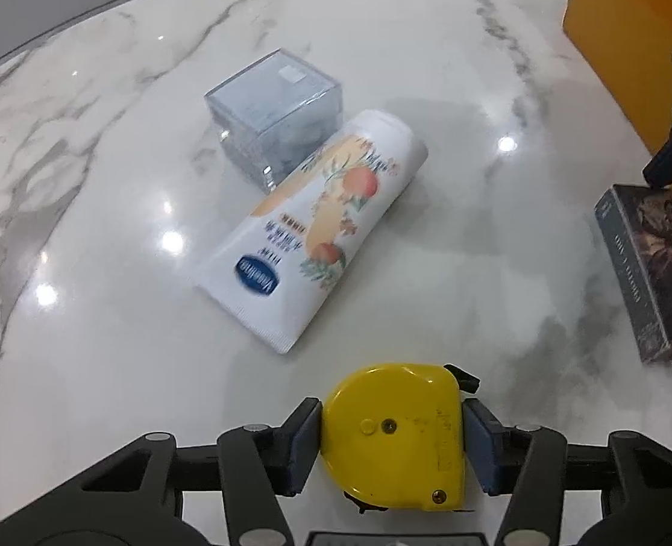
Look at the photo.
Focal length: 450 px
(1) I'd like the distance from the camera to the surface at (389, 390). Reply in plain English.
Solution: Looks like 14.1 centimeters.
(2) Does the surface at (225, 473) or the surface at (179, 299) sit farther from the camera? Reply in plain English.
Solution: The surface at (179, 299), I'd say.
(3) distance from the surface at (389, 390) to the surface at (499, 6)? Reply in plain English.
Solution: It's about 33.5 centimeters.
(4) Which is further into the scene, the surface at (499, 6) or the surface at (122, 480)? Reply in plain English.
Solution: Looks like the surface at (499, 6).
(5) From this vantage point, how far off is the surface at (497, 206)? Reply in plain English.
Solution: Roughly 21.0 centimeters.
(6) If I'm looking through this camera, how far away is the surface at (547, 461)? Reply in plain English.
Solution: It's about 7.9 centimeters away.
